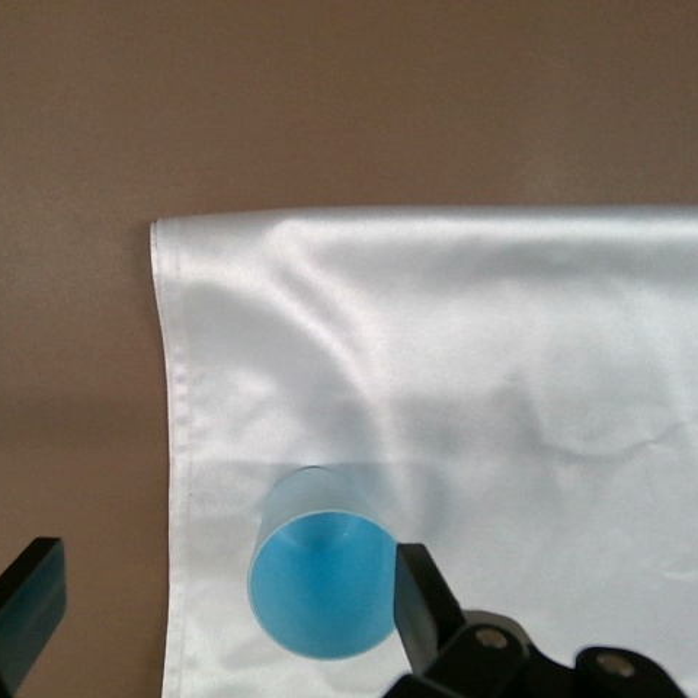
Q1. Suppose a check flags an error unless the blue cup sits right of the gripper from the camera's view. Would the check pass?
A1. yes

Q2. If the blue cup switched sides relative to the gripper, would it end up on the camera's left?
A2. yes

